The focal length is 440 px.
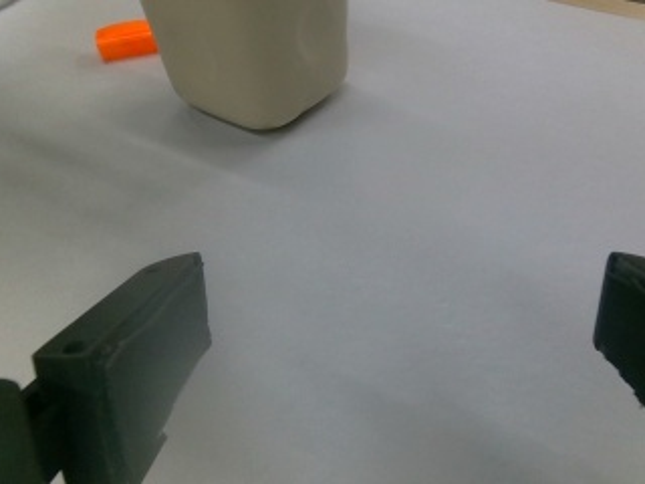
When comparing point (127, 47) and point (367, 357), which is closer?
point (367, 357)

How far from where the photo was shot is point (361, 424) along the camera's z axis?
0.131m

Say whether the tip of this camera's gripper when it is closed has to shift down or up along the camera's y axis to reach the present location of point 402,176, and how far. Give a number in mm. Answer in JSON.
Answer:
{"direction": "up", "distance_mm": 38}

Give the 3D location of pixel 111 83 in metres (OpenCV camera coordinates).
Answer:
(-0.129, -0.098, 0.283)

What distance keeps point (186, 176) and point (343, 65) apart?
106 millimetres

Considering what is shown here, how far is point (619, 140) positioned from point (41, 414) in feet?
0.842

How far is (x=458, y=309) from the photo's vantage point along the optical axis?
0.507ft

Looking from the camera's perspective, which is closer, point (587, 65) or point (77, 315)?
point (77, 315)

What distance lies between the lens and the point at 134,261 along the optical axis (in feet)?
0.596

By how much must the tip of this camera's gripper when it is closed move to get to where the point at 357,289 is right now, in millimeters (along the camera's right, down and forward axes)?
(-6, 11, 53)

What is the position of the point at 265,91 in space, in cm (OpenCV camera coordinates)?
(-2.7, -7.2, 21.2)

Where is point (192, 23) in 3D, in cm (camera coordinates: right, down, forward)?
(-5.7, -9.6, 19.8)

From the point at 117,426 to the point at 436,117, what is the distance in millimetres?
217

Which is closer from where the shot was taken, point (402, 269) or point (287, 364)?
point (287, 364)

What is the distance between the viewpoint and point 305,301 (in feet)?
0.532

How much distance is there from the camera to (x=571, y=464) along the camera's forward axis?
117mm

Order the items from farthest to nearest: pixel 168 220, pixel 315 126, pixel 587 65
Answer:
pixel 587 65 → pixel 315 126 → pixel 168 220

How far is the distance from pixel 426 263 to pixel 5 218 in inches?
7.23

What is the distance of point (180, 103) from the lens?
26.1 centimetres

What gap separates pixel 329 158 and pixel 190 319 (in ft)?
0.477

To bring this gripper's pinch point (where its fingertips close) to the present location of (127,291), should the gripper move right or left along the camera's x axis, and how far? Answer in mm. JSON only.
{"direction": "left", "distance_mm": 53}

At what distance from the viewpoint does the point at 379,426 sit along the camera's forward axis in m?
0.130

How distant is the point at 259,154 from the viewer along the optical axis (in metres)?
0.224

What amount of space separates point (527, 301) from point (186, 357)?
12.1cm

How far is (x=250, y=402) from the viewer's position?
0.454ft

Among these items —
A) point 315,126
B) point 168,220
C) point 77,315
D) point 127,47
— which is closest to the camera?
point 77,315

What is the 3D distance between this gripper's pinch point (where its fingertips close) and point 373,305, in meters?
0.051
